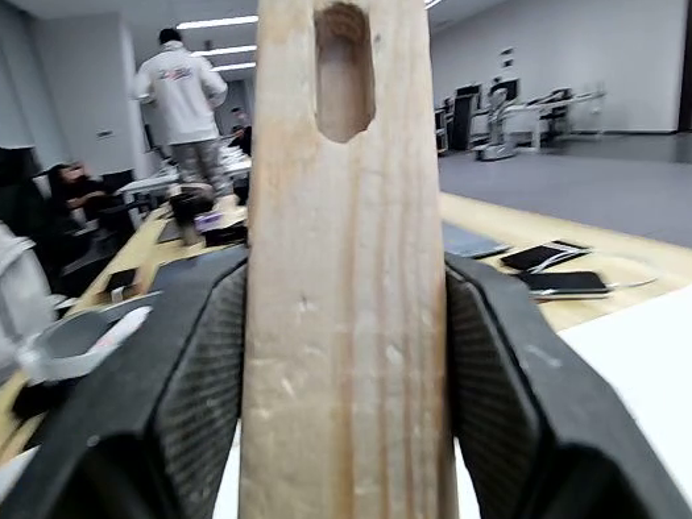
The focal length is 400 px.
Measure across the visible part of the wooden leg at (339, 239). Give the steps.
True size ≈ 3.8 cm
Endpoints: (251, 239), (440, 239)
Size in pixels = 440 − 251 = 189 px
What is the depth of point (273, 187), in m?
0.081
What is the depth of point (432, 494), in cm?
7.0
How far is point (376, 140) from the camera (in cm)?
8.4
